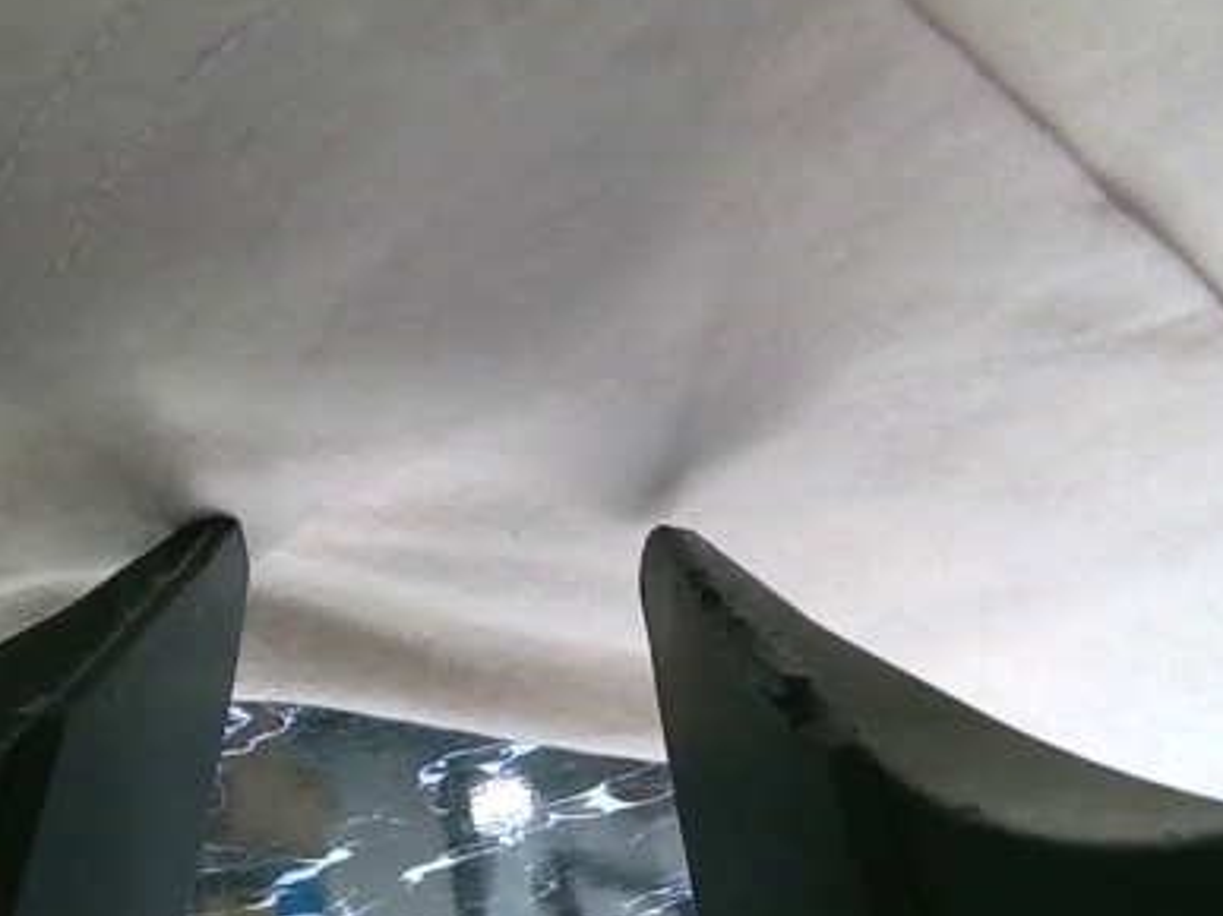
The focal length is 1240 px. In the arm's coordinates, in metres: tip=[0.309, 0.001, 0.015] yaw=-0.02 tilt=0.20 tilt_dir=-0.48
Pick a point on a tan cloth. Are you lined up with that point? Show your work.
Tan cloth: at (478, 159)
Spot straight below the gripper: (436, 541)
Offset right in the picture ≈ 0.003 m
Offset up in the picture ≈ 0.063 m
Picture right, in the arm's axes = (cos(yaw), sin(yaw)) = (cos(-0.02), sin(-0.02)) = (1.000, -0.020)
Picture up, in the arm's axes = (-sin(yaw), cos(yaw)) = (0.020, 1.000)
Move = offset right · picture right + offset up · picture up = 0.003 · (1.000, -0.020) + 0.063 · (0.020, 1.000) = (0.004, 0.063) m
Target = tip + move = (0.309, 0.001) + (0.004, 0.063) = (0.313, 0.064) m
Distance to move = √(0.004² + 0.063²) = 0.063 m
Lined up (within 0.02 m)? 0.063 ≥ 0.02, so no
